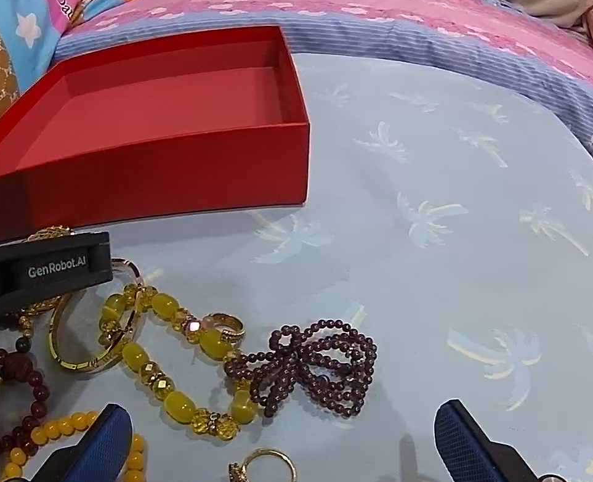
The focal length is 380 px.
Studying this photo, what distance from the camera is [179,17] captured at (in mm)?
455

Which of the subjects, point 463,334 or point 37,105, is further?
point 37,105

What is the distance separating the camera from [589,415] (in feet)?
0.416

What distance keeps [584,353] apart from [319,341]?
14.2 cm

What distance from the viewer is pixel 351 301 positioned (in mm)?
171

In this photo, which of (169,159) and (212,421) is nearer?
(212,421)

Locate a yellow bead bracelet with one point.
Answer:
(165, 357)

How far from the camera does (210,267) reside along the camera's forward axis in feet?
0.604

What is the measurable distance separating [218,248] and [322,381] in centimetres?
8.9

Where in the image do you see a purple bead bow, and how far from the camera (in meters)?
[313,363], 0.145 meters

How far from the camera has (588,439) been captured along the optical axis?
0.390 ft

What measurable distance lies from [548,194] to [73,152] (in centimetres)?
36.8

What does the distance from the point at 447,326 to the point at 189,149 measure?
0.486ft

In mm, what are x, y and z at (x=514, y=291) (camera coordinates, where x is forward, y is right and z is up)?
(177, 115, -22)

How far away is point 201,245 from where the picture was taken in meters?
0.194

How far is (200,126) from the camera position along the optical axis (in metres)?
0.283

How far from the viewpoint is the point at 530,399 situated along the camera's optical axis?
0.444 feet

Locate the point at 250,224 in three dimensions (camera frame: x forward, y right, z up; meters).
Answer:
(0.205, -0.025, 0.009)

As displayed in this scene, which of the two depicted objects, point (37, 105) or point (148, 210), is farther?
point (37, 105)

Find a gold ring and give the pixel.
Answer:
(263, 474)
